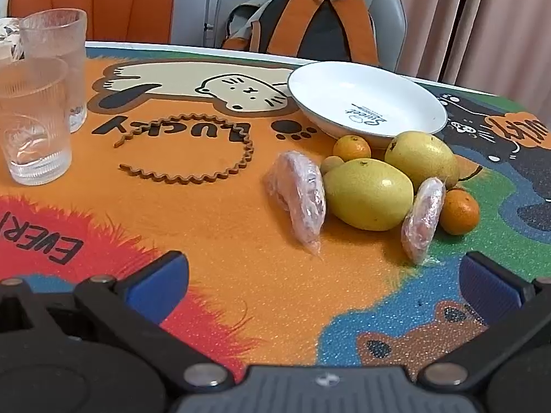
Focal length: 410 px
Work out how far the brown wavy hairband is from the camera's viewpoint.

Around 16.1 in

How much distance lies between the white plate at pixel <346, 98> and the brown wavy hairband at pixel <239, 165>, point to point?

Around 8.7 in

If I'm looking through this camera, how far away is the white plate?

Around 22.5 in

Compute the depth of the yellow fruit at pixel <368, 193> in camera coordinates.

Around 13.5 in

